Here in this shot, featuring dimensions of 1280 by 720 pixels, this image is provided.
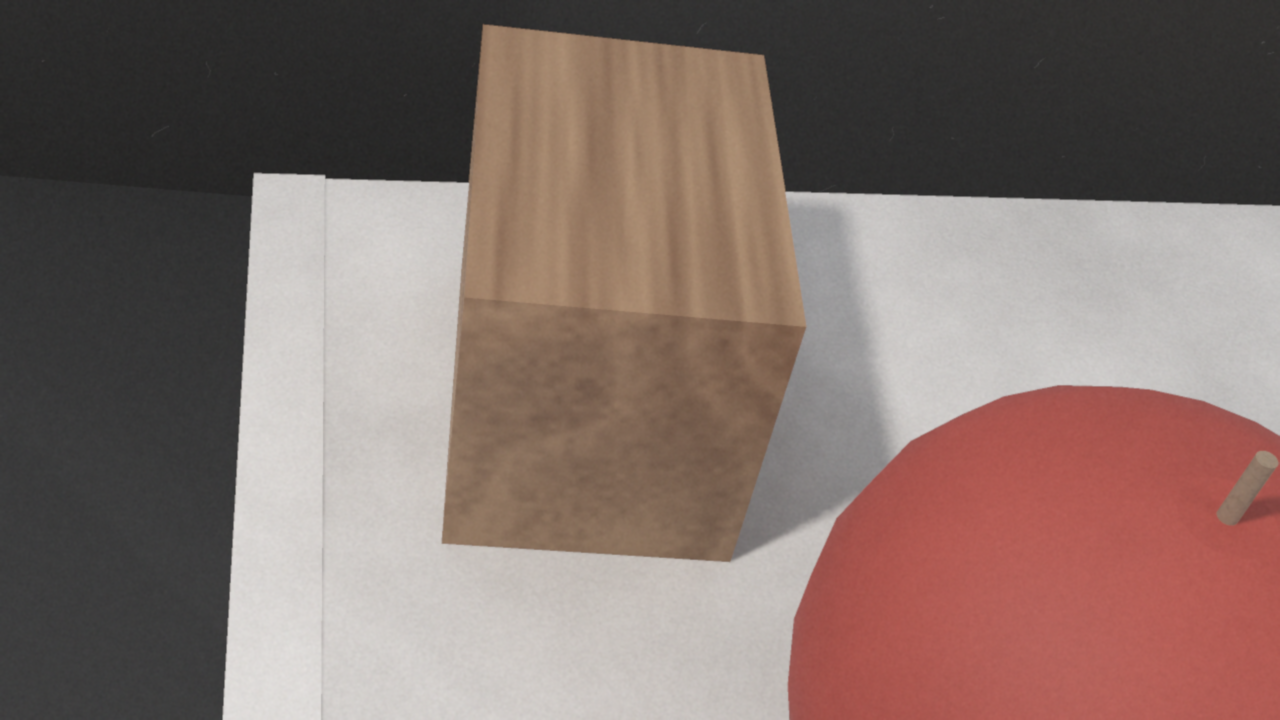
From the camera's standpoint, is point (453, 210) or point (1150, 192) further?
point (1150, 192)

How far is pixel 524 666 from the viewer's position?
0.233 m

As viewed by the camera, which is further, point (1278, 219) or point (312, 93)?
point (312, 93)

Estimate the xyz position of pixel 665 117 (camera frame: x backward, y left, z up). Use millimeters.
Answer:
(-243, -4, 39)

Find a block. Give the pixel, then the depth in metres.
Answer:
(618, 299), 0.211 metres

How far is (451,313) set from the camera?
0.933 ft

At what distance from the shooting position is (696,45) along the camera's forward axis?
0.587 m

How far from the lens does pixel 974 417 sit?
0.195 m

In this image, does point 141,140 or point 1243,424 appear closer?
point 1243,424

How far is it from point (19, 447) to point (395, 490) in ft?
1.053

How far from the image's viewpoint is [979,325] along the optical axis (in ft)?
1.000

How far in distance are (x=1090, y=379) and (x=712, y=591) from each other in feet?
0.324

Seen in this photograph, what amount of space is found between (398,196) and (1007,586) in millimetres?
174

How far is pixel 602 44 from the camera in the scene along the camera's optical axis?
255mm

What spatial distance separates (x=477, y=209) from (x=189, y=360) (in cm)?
37.1

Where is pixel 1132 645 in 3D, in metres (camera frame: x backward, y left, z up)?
(-0.162, -0.053, -0.031)

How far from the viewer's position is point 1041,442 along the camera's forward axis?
0.182 meters

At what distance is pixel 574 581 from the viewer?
24.6 centimetres
